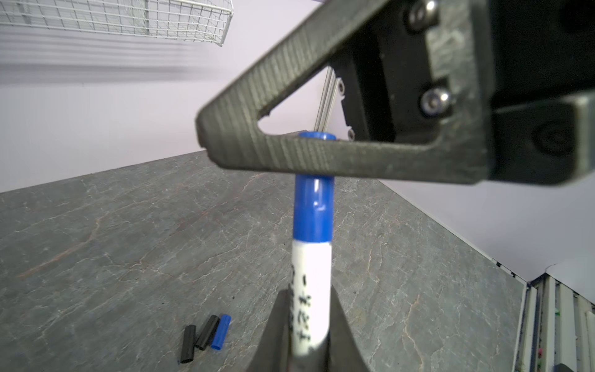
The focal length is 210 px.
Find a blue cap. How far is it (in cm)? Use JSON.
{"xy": [313, 209], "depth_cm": 6.3}
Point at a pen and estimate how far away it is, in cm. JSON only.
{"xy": [313, 273], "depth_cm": 6.2}
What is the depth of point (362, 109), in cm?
8.4
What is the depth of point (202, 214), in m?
0.407
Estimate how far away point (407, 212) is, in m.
0.539
